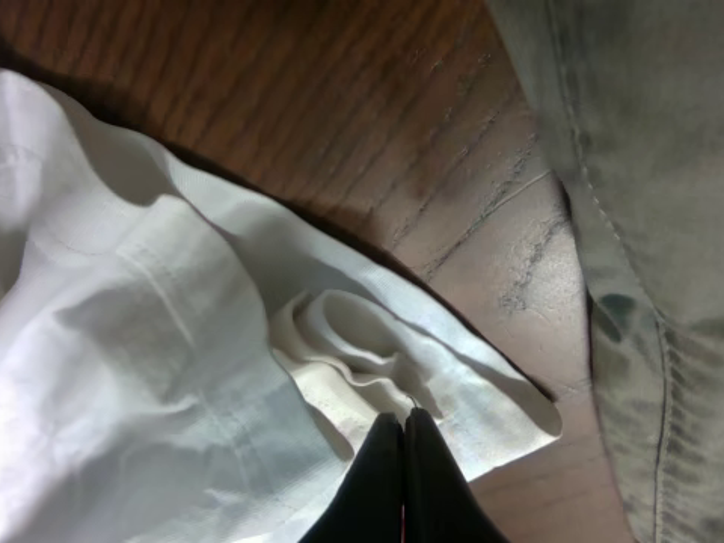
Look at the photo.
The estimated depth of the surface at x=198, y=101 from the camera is 11.7 cm.
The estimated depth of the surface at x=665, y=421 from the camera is 12.1 cm.
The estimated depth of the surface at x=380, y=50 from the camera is 10.3 cm.
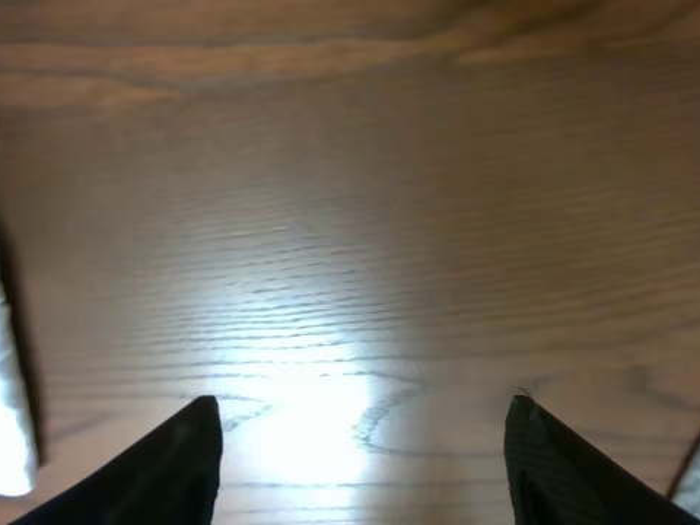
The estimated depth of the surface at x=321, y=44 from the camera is 23.5 cm.
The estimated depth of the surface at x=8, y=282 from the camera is 27.2 cm.
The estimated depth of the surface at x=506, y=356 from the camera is 27.8 cm.
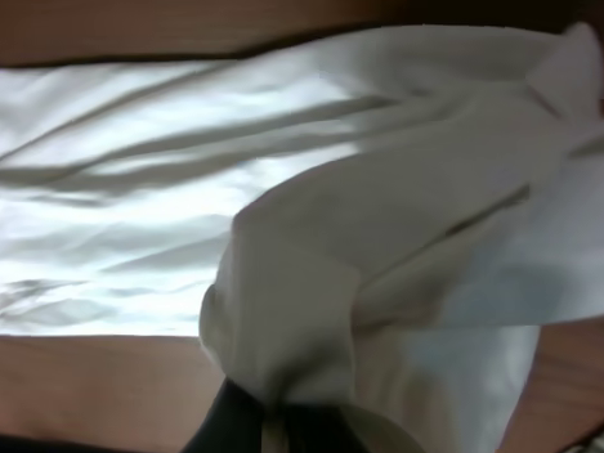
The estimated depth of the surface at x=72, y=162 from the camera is 21.1 cm.
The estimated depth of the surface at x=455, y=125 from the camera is 18.2 cm.
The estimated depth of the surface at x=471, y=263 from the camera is 19.8 cm.
